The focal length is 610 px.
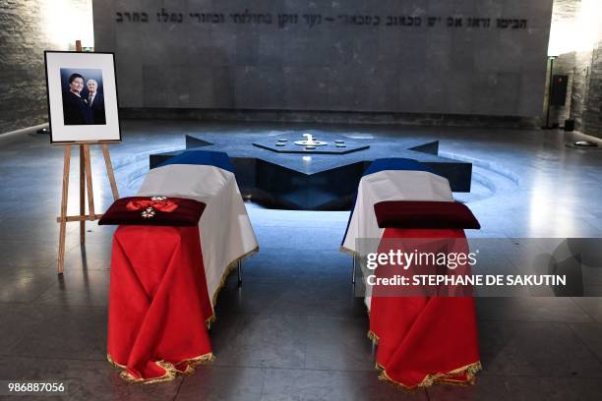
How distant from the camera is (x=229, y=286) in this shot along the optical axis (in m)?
3.85

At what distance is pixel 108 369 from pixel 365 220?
158 cm

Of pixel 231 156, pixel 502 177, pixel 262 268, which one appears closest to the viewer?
pixel 262 268

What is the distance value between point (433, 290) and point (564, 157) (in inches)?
281

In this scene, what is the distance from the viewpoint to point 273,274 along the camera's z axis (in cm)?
409

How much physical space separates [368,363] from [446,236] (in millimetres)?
720

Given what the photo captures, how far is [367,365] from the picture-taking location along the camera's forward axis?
2.91 meters

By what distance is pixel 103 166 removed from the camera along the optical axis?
7570 millimetres

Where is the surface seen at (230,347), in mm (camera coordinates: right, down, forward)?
(-355, 742, 3064)

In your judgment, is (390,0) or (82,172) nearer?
(82,172)

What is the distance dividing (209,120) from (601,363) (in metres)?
11.0

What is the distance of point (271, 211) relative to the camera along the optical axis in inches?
228

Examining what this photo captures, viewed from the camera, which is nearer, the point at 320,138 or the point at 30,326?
the point at 30,326

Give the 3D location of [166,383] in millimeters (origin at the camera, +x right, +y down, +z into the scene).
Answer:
(-600, 819, 2713)

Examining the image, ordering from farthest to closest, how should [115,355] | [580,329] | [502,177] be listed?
[502,177] → [580,329] → [115,355]

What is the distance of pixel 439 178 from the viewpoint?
3461 mm

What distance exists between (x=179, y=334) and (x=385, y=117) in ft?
35.1

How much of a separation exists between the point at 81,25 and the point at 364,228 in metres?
11.6

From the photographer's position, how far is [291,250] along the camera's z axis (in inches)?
181

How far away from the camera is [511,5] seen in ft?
39.9

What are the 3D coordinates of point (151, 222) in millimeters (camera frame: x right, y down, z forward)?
(-682, 101, 2781)

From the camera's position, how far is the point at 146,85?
12.7m
